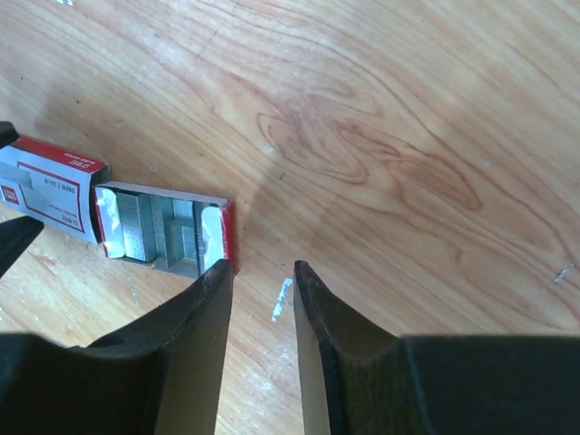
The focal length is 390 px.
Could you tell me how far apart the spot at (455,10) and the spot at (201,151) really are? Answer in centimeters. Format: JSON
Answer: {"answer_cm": 10.2}
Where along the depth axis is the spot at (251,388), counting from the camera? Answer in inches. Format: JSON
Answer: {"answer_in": 7.9}
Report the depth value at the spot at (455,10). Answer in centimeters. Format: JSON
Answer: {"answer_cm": 10.9}
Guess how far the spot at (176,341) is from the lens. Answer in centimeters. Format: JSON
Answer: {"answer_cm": 7.3}
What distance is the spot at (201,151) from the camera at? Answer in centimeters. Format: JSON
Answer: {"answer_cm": 15.8}
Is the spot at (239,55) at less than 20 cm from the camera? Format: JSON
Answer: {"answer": true}
